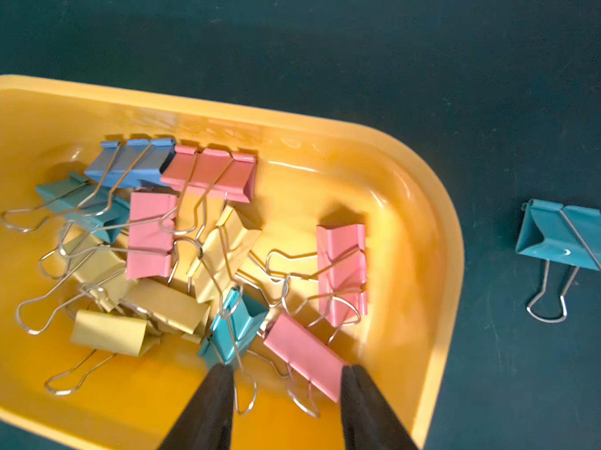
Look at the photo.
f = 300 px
<question>What lateral direction should the gripper take to approach the yellow tray at pixel 23,129?</question>
<answer>Left.</answer>
<question>Is a 5 centimeters forward movement of the gripper going to undershoot the pink clip at pixel 149,239 with the fingertips? True or false?</question>
<answer>True.</answer>
<question>the move from the pink clip at pixel 149,239 to the teal clip at pixel 246,311 in camera left/right, up/down, forward/back? Answer in centimeters.</question>
<answer>6.2 centimeters to the right / 3.9 centimeters down / 0.9 centimeters back.</answer>
<question>Moving the gripper 20 centimeters ahead, are its fingertips carried past the yellow tray at pixel 23,129? True or false?</question>
<answer>True.</answer>
<question>Determine whether the yellow tray at pixel 23,129 is down or up from the teal clip at pixel 246,311 in the image.</question>
<answer>Up.</answer>
